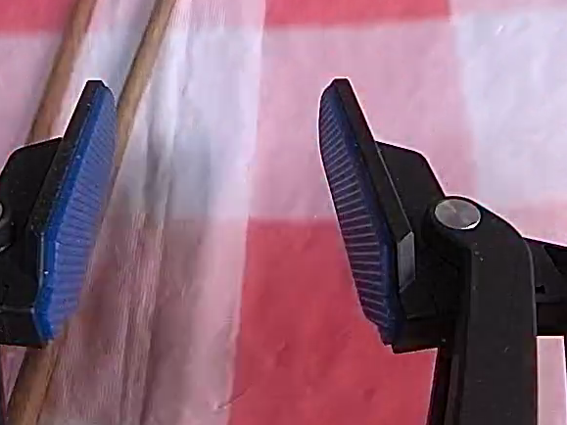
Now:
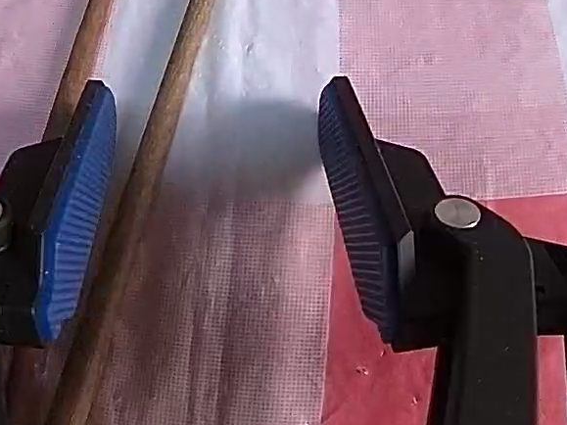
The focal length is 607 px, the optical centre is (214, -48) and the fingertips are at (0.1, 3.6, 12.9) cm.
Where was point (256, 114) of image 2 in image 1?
[185, 146]
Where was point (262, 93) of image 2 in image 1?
[191, 128]
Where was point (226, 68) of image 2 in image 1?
[164, 108]
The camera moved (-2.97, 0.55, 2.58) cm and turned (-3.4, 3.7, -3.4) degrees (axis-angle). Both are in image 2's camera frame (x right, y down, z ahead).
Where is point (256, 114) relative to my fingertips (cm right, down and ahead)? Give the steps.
Match in image 1: (185, 146)
Lens distortion: small
With the camera's turn undone = (185, 146) rotated by (3.4, -3.7, 3.4) degrees = (136, 105)
Shift in x = 136 - 256 = -120 px
Pixels from centre = 136 - 214 = -78 px
Depth = (focal length * move right - pixels from centre * move ahead) / shift = (607 * (-2.97) - (-78) * 2.58) / (-120) = (-1802.79 - (-201.24)) / (-120) = -1601.55 / (-120) = 13.3 cm
Right of the camera ~ 1.0 cm
Down from the camera ~ 3.7 cm
From the fingertips = (right, down, depth) - fingertips = (1.0, 3.7, 13.3) - (0.1, 3.6, 12.9) = (0.9, 0.1, 0.4) cm
Would the fingertips close on that exact spot? yes
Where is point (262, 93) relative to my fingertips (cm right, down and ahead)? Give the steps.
Match in image 1: (191, 128)
Lens distortion: small
With the camera's turn undone = (191, 128) rotated by (3.4, -3.7, 3.4) degrees = (143, 88)
Shift in x = 143 - 262 = -119 px
Pixels from centre = 143 - 214 = -71 px
Depth = (focal length * move right - pixels from centre * move ahead) / shift = (607 * (-2.97) - (-71) * 2.58) / (-119) = (-1802.79 - (-183.18)) / (-119) = -1619.61 / (-119) = 13.6 cm
Right of the camera = (x - centre x) * depth / focal length = (262 - 214) * 13.6 / 607 = 1.1 cm
Down from the camera = (y - centre y) * depth / focal length = (93 - (-48)) * 13.6 / 607 = 3.2 cm
From the fingertips = (right, down, depth) - fingertips = (1.1, 3.2, 13.6) - (0.1, 3.6, 12.9) = (1.0, -0.4, 0.7) cm
Would the fingertips close on that exact spot? maybe
